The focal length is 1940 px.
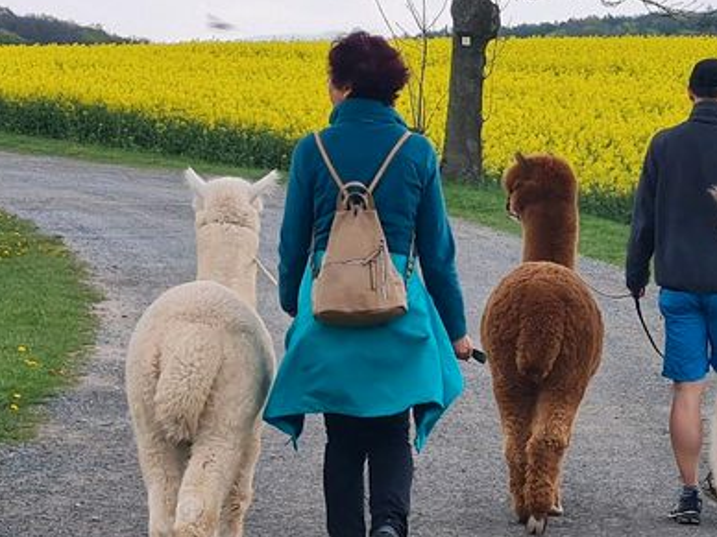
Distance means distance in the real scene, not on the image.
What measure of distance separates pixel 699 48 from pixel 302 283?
4090 centimetres

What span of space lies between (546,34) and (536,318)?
5337 centimetres

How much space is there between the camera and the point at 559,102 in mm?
33740

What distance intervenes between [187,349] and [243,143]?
24.0 m

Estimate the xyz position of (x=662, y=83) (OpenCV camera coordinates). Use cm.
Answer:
(584, -355, 3725)

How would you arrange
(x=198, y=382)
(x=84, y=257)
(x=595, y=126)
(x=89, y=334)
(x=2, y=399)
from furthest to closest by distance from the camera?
1. (x=595, y=126)
2. (x=84, y=257)
3. (x=89, y=334)
4. (x=2, y=399)
5. (x=198, y=382)

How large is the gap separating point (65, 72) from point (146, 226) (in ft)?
66.4

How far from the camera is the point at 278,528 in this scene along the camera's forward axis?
8.60 meters

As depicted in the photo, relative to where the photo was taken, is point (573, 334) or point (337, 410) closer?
point (337, 410)

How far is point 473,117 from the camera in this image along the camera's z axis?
96.7 ft

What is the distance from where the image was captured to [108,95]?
34.6 m

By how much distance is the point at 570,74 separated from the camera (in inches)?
1571

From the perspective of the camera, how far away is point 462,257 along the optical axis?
18.9 metres

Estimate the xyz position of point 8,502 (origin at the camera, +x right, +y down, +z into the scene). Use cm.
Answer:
(-162, 109, 893)

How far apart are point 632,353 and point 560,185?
17.1 ft

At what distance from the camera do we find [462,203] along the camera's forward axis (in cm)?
2514

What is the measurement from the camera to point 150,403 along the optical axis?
7.05 meters

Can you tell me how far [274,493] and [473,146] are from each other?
2048 centimetres

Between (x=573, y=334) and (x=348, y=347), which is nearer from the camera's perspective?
(x=348, y=347)

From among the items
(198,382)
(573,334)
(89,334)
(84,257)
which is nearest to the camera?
(198,382)

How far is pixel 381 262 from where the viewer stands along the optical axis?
7098 millimetres

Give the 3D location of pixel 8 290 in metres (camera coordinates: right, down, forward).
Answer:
(-2.91, 0.19, 16.09)

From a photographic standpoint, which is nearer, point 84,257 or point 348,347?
point 348,347
